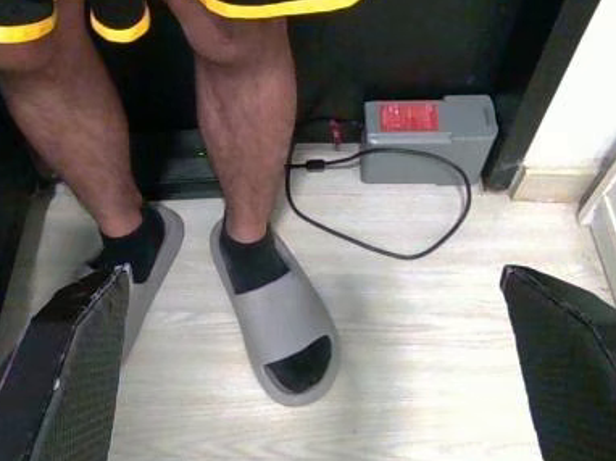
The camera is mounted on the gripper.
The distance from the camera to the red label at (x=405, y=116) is 89.3 cm.
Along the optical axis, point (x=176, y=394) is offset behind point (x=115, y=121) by 14.8 cm.
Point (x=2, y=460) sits 6.8 cm from the camera.
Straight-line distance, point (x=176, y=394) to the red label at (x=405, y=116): 46.2 cm.
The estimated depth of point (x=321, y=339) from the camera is 83.1 cm.
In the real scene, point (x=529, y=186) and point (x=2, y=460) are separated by 93.5 cm, point to point.
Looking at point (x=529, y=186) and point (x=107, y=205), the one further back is point (x=529, y=186).
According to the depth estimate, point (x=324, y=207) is 95.9 cm from the camera.
